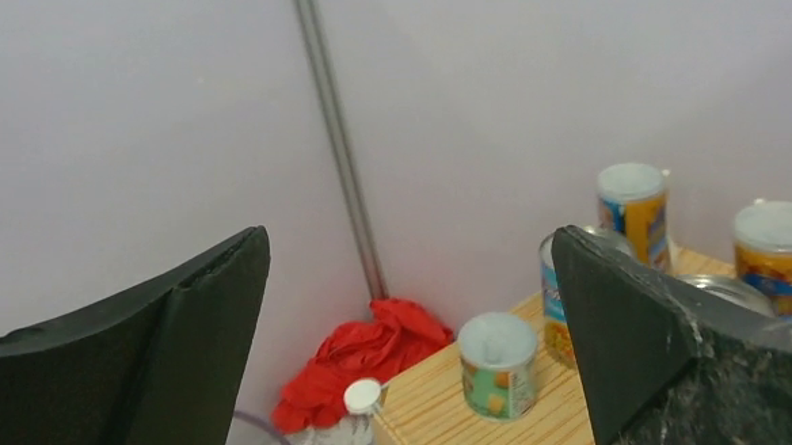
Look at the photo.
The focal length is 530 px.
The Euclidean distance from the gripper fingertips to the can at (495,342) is 13.5 inches.
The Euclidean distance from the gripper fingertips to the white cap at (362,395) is 16.1 inches.
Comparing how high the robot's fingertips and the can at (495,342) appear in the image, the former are higher.
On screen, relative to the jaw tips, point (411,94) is higher.
